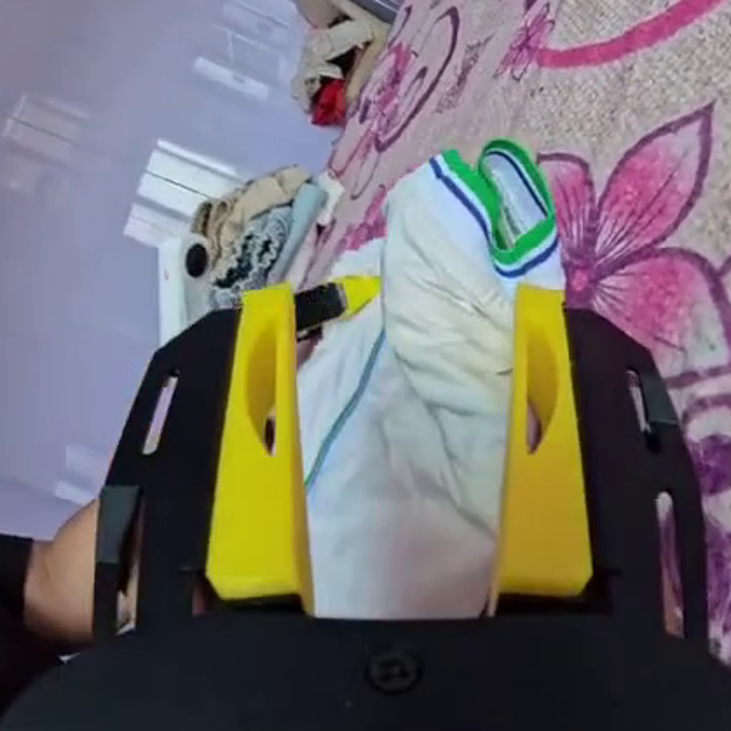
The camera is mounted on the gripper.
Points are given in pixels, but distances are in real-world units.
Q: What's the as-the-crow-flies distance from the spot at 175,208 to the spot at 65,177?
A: About 67.6 cm, straight-line.
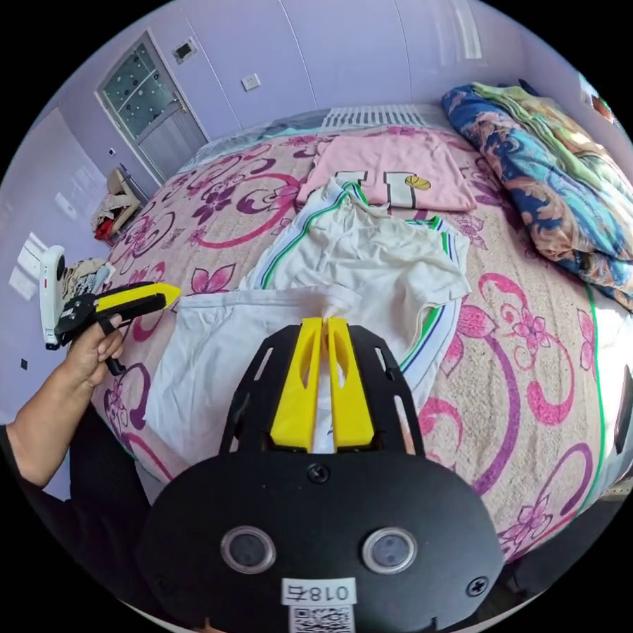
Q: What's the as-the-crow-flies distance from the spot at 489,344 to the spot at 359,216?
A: About 24.5 cm, straight-line.
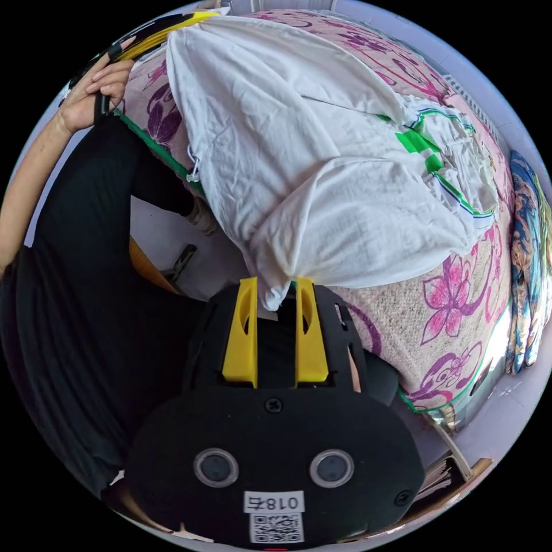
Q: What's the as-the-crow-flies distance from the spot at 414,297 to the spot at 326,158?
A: About 19.0 cm, straight-line.
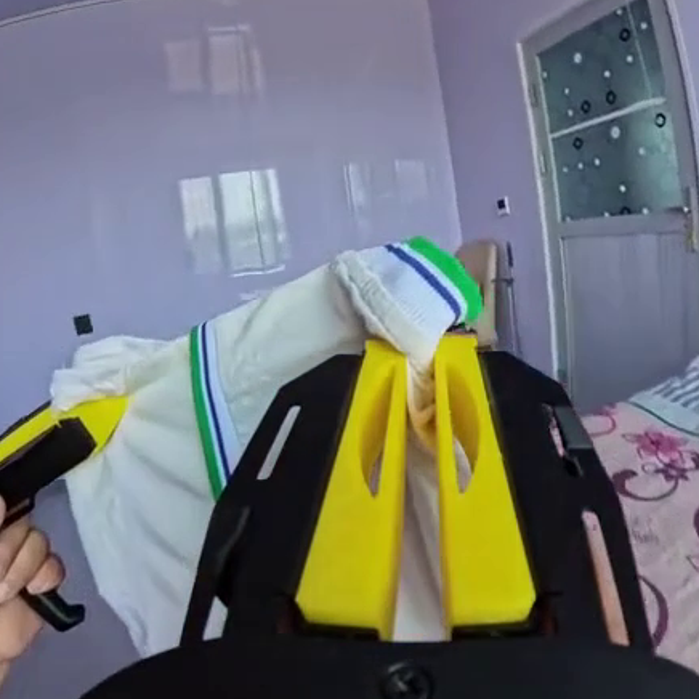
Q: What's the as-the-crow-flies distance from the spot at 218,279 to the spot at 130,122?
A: About 102.2 cm, straight-line.
